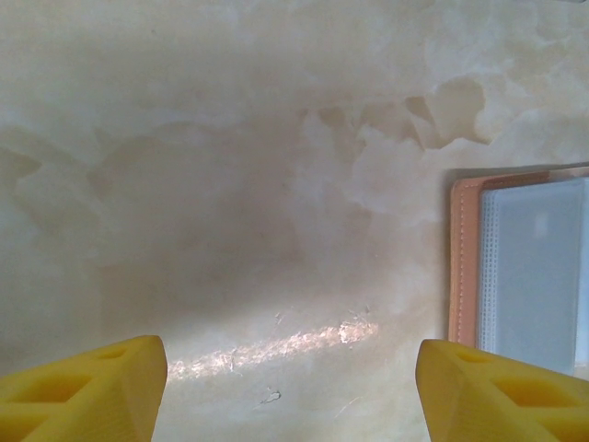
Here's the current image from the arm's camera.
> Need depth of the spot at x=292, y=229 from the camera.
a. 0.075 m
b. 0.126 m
b
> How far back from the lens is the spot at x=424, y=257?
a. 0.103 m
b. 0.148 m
b
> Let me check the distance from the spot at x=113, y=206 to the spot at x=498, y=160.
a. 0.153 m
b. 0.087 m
a
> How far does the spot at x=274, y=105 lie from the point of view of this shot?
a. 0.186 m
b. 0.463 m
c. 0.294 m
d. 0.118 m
d
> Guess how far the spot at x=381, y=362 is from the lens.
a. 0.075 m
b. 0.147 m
b
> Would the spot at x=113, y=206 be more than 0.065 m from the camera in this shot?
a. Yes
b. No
a
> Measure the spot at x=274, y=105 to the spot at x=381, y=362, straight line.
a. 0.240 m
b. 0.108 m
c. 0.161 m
b
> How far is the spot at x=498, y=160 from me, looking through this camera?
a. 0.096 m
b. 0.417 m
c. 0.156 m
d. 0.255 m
c
